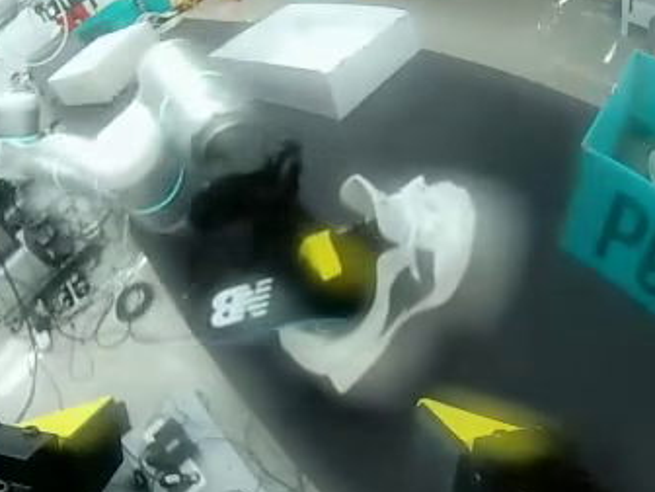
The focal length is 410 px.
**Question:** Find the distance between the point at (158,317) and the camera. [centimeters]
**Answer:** approx. 154 cm

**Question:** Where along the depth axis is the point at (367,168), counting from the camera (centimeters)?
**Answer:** approx. 63 cm

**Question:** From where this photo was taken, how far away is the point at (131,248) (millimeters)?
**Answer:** approx. 1846 mm

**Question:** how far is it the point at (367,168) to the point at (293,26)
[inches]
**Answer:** approx. 21 in

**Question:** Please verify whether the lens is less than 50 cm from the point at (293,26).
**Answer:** no

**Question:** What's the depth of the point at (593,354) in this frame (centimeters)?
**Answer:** approx. 37 cm

